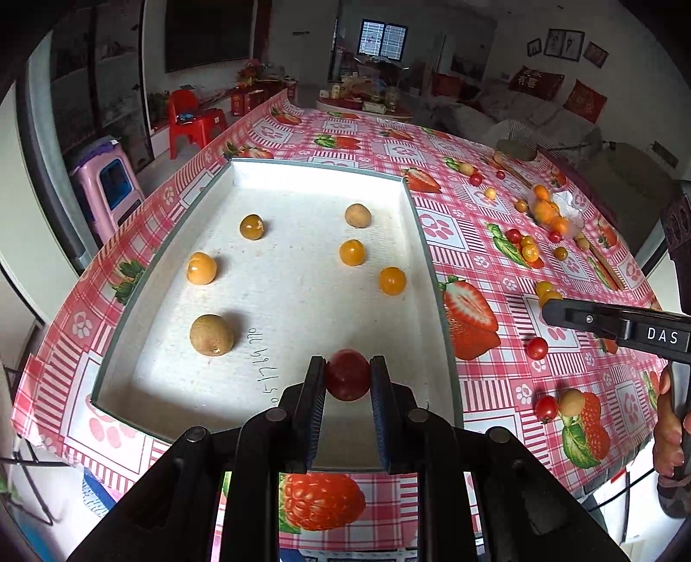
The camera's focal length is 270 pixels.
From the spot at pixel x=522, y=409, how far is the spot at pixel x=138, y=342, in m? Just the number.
0.290
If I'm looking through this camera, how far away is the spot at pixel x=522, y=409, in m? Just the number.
0.163
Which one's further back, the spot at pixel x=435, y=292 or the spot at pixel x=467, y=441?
spot at pixel x=435, y=292
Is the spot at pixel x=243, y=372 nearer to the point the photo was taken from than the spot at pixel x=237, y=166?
Yes
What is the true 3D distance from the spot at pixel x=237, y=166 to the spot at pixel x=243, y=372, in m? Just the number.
0.243
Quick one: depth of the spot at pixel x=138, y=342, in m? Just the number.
0.142
